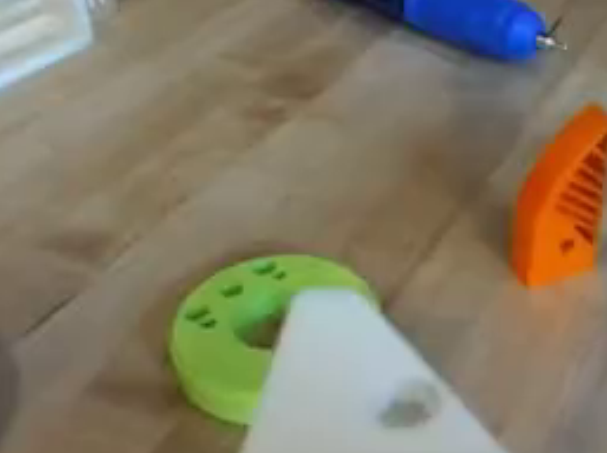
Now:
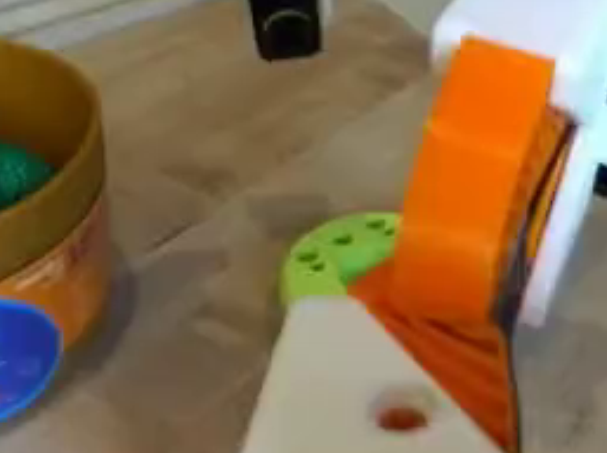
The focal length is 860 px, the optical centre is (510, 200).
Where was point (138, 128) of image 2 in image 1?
[4, 203]
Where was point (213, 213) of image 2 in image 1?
[95, 282]
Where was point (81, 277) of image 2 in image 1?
out of view
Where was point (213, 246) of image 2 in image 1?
[98, 317]
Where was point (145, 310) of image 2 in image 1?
[29, 397]
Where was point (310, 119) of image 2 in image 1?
[190, 167]
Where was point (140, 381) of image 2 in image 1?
out of view
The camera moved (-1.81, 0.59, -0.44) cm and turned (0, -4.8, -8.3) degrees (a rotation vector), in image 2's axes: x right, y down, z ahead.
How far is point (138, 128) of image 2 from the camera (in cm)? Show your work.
Same point in image 1: (4, 203)
Lens distortion: small
Corrected for the turn = (4, 203) rotated by (0, 4.8, 8.3) degrees = (101, 138)
Disparity in x = 101 - 138 = -37 px
Pixels from centre = 101 - 510 = -409 px
Depth = (focal length · move right - pixels from centre · move ahead) / disparity = (860 · (-1.81) - (-409) · (-0.44)) / (-37) = (-1556.6 - 179.96) / (-37) = -1736.56 / (-37) = 46.9 cm
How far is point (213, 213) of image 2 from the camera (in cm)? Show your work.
Same point in image 1: (95, 282)
Lens distortion: small
Corrected for the turn = (95, 282) rotated by (0, 4.8, 8.3) degrees = (173, 226)
Disparity in x = 173 - 213 = -40 px
Pixels from centre = 173 - 510 = -337 px
Depth = (focal length · move right - pixels from centre · move ahead) / disparity = (860 · (-1.81) - (-337) · (-0.44)) / (-40) = (-1556.6 - 148.28) / (-40) = -1704.88 / (-40) = 42.6 cm
